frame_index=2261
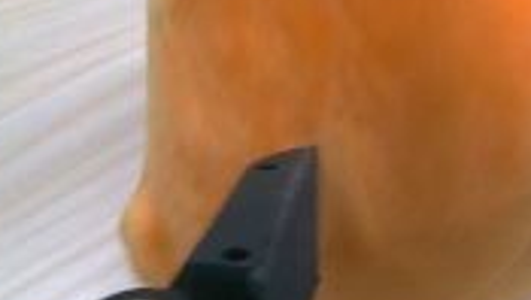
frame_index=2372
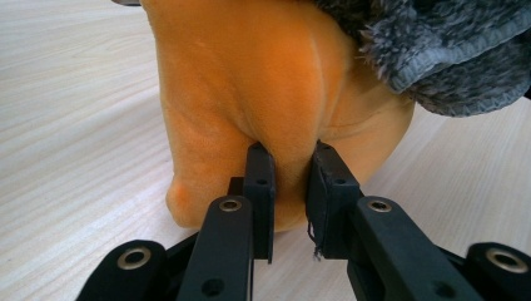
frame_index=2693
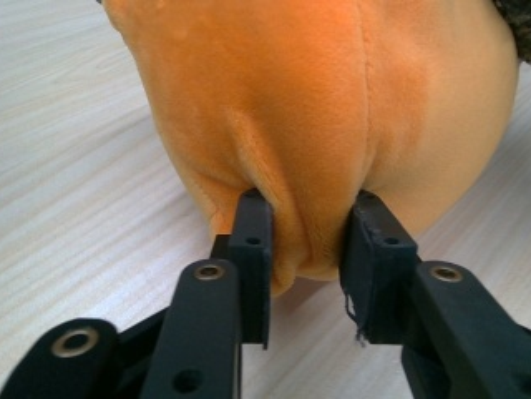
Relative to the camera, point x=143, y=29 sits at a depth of 3 inches.
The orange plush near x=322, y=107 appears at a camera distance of 4 inches.
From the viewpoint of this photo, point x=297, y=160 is 3 inches away.
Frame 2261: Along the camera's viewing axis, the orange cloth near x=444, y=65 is 4 inches out.
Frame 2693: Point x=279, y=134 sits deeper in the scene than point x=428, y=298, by 1 inch.
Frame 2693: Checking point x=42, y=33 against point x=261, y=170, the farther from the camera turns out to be point x=42, y=33.
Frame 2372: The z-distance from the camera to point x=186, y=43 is 4 inches.
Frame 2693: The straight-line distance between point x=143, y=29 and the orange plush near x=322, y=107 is 2 inches.
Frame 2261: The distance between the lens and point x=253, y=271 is 3 inches.
